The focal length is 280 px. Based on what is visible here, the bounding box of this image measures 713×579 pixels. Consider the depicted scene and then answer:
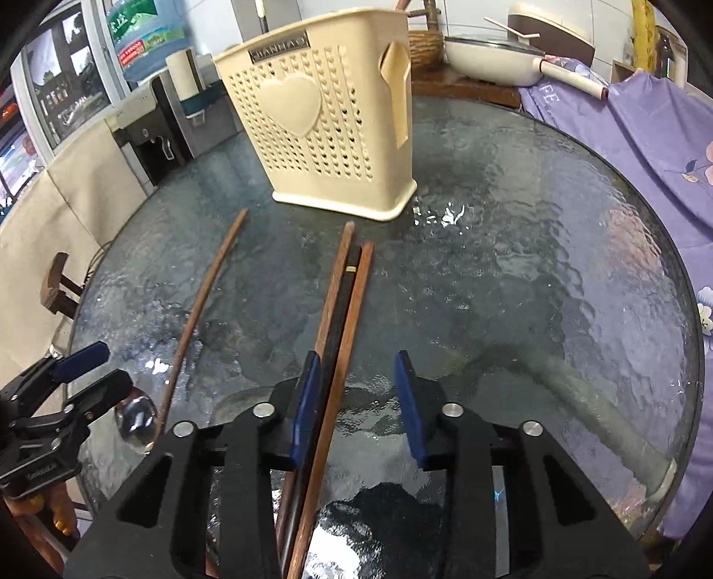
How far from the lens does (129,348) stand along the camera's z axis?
0.179 metres

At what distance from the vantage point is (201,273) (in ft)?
0.710

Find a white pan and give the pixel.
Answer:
(490, 63)

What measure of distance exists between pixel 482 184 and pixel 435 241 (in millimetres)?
96

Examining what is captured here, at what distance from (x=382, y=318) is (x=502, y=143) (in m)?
0.292

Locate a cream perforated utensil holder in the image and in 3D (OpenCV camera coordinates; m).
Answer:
(325,120), at (-0.021, -0.113, 0.161)

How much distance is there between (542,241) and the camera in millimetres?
176

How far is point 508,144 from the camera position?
27.7 cm

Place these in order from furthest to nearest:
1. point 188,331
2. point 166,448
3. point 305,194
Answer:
point 305,194, point 188,331, point 166,448

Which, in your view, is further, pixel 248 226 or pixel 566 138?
pixel 566 138

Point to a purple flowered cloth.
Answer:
(646,134)

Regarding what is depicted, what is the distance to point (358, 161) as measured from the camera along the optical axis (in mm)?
178

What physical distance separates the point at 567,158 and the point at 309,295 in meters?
0.357

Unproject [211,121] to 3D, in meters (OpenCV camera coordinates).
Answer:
(-0.509, -0.584, 0.737)

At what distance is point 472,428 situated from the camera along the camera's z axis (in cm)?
6.3

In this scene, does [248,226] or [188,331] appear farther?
[248,226]

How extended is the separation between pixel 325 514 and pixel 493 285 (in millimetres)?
165

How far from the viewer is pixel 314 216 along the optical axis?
0.762 ft

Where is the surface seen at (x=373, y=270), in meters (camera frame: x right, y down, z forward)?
(0.012, -0.011, 0.185)

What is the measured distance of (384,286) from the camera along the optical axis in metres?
0.176
